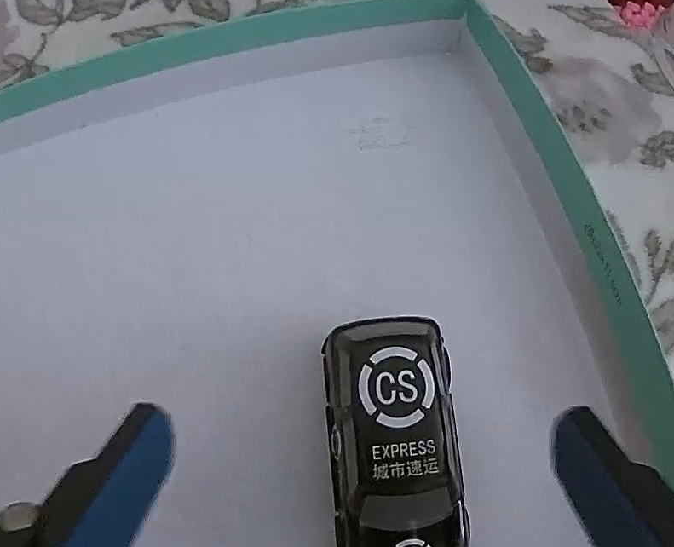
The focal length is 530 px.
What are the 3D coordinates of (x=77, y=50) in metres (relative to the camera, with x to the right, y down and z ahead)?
(-0.125, -0.106, 0.213)

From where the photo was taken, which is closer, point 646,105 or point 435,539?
point 435,539

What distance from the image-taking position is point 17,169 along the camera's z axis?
0.183 meters

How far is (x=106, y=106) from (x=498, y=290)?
0.526 ft

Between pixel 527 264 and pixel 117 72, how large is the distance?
16.2 cm

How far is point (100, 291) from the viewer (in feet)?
0.529

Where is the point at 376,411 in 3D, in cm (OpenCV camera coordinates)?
(0.9, 3.2, 11.7)

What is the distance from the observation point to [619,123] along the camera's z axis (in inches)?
7.44

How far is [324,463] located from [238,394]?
0.032m

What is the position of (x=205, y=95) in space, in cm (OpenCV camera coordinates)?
(-5.2, -6.9, 19.3)

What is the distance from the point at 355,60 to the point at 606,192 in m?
0.110

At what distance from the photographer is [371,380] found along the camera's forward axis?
0.120m

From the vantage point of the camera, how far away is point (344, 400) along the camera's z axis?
4.76 inches

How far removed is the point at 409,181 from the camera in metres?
0.175

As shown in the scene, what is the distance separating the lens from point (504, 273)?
0.530 ft

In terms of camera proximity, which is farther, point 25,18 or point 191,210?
point 25,18

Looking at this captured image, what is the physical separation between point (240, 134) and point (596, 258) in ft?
0.422

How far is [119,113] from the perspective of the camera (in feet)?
0.620

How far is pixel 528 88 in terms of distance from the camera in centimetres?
15.9

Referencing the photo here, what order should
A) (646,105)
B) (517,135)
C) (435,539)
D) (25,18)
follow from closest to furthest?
(435,539) → (517,135) → (646,105) → (25,18)

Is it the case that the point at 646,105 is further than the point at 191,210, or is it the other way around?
the point at 646,105

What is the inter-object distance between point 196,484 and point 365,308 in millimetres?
72

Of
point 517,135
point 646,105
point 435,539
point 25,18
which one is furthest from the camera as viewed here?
point 25,18
